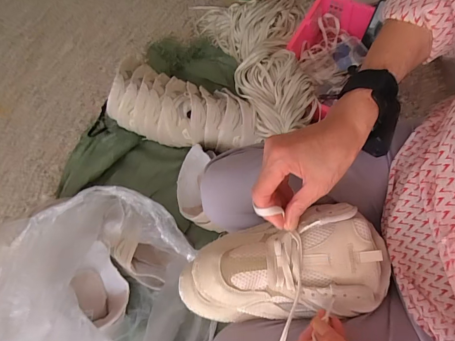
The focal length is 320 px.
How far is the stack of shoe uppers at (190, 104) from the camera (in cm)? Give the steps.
Edges: (111, 87), (260, 141)
True size ≈ 41.6 cm
Size in the image = √((260 - 111)² + (141 - 87)²) = 158 px
Distance from the camera = focal length × true size / size in the image = 320 × 41.6 / 158 = 84.3 cm
